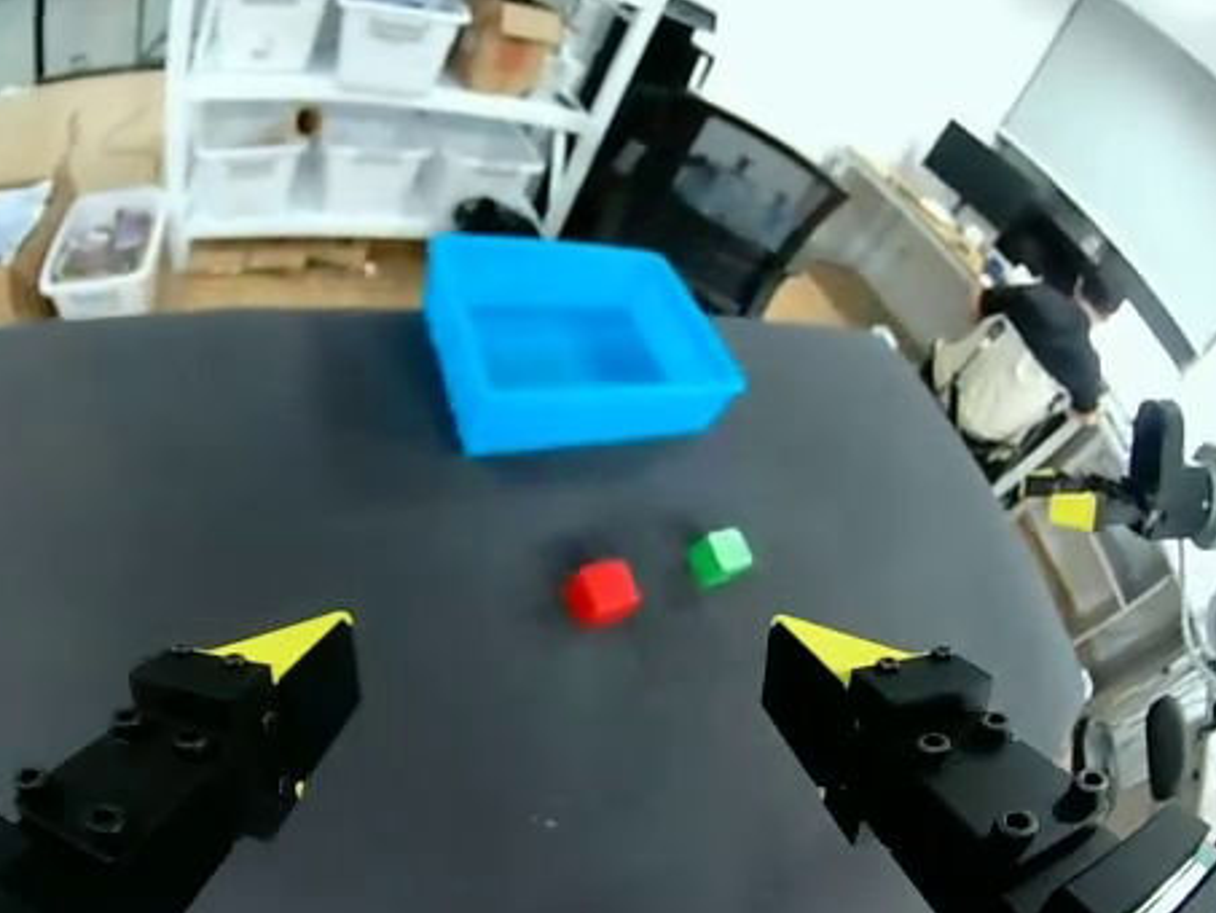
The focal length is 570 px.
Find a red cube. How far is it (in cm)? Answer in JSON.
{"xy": [599, 592], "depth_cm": 32.8}
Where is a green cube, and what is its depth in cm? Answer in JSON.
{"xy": [718, 557], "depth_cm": 37.8}
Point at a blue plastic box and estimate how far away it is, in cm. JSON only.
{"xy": [570, 342], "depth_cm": 50.4}
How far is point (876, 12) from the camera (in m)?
1.767
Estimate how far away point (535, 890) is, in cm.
22.2
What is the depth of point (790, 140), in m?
2.338
